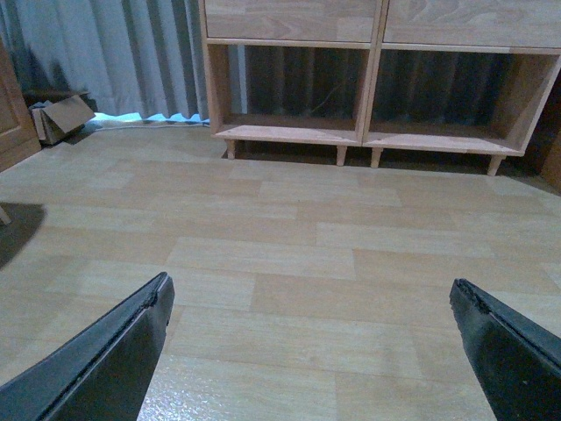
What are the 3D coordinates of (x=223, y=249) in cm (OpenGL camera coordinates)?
(-15.2, -9.3, -94.5)

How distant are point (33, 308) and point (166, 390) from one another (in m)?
0.385

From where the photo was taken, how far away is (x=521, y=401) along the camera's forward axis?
0.076 m

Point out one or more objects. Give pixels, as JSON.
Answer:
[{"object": "cardboard box", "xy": [60, 117]}]

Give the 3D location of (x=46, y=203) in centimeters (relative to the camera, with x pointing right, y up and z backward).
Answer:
(-75.5, 3.6, -112.0)

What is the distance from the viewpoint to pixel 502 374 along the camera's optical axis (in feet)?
0.266

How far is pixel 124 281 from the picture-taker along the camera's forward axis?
2.720 ft

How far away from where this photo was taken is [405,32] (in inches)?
44.80

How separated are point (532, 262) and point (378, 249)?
408 millimetres

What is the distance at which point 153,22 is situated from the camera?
5.101 ft

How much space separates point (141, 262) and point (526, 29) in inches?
52.70

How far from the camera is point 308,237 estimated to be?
39.39 inches

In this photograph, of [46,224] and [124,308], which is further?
[46,224]

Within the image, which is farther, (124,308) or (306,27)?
(306,27)

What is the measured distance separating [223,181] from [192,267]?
0.478m

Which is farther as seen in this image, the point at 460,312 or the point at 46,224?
the point at 46,224

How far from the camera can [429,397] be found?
1.986 feet

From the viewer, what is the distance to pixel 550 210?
1168 mm
